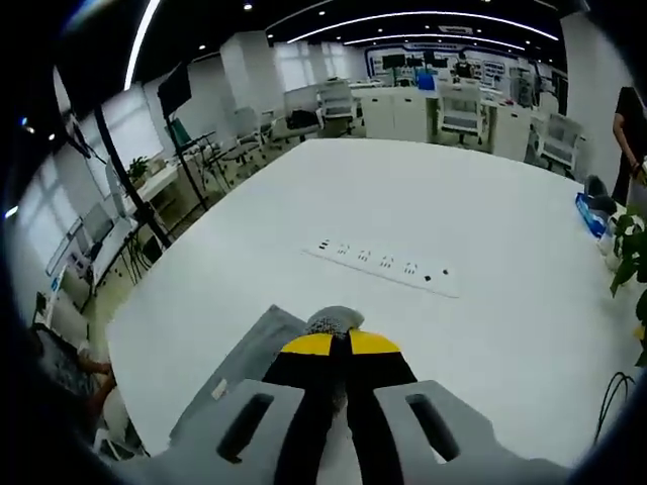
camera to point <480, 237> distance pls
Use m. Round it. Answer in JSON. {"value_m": 0.35}
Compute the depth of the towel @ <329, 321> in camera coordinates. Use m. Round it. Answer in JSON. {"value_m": 0.13}
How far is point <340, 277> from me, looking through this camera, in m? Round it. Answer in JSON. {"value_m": 0.36}
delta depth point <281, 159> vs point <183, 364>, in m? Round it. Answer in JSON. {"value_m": 0.58}
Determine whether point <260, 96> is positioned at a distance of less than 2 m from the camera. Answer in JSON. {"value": false}
